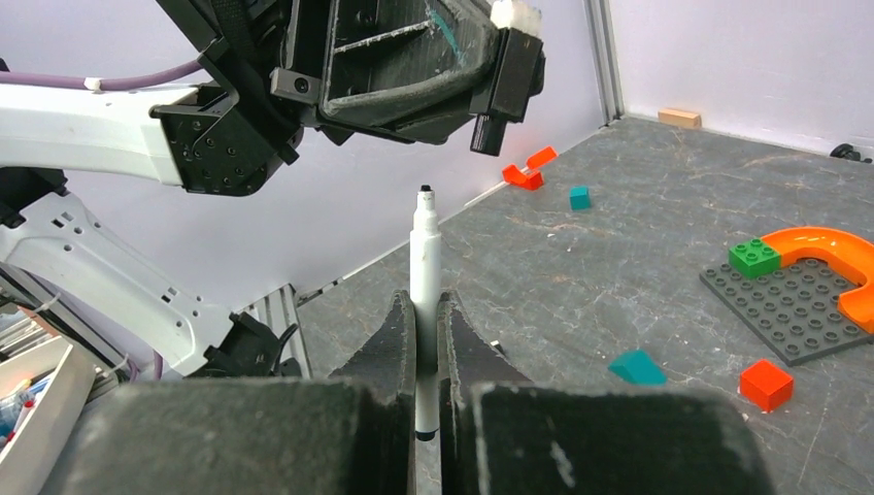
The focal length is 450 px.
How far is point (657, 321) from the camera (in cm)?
45.7
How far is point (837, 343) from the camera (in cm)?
36.5
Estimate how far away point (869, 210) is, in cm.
46.9
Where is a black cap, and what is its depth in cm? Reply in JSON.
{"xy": [483, 132], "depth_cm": 12.6}
